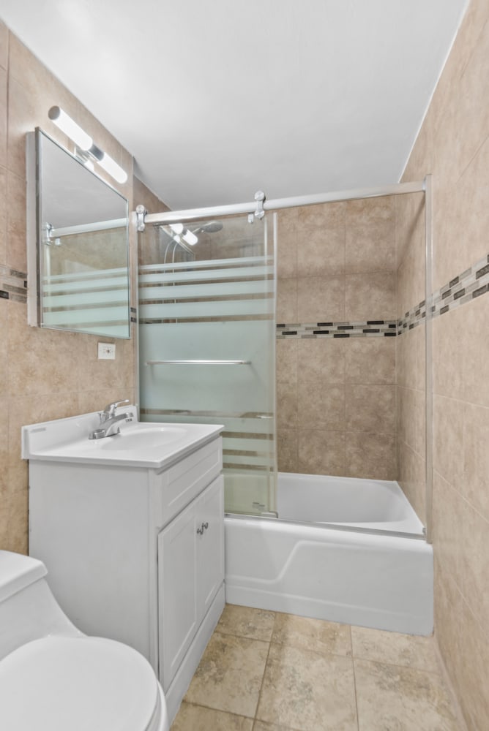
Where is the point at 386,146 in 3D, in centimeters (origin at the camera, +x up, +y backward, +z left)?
(119, -199, -77)

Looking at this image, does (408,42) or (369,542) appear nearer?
(408,42)

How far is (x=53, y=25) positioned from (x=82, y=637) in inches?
77.9

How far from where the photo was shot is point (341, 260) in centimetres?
262

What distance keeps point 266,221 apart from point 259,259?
0.66 feet

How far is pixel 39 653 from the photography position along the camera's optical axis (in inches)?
35.5

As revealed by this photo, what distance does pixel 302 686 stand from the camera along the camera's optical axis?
4.35 feet

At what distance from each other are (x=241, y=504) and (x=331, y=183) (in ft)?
6.74

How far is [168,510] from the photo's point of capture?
3.95 feet

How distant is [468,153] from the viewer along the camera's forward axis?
3.92 ft

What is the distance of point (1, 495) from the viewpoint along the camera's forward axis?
1209 mm

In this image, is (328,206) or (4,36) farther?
(328,206)

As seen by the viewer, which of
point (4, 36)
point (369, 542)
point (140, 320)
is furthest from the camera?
point (140, 320)

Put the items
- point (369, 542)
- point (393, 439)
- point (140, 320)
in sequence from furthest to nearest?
1. point (393, 439)
2. point (140, 320)
3. point (369, 542)

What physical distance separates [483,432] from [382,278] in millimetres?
1698

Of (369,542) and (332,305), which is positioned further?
(332,305)

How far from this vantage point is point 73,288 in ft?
4.99

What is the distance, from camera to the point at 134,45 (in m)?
1.36

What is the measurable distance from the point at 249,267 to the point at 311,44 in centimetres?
89

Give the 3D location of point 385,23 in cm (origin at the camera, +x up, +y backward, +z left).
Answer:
(120, -128, -50)

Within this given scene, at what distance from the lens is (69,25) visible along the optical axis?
128 centimetres

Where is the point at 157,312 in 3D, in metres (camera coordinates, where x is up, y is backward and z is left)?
(0.29, -2.01, 0.48)

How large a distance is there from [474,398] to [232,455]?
1.16 m
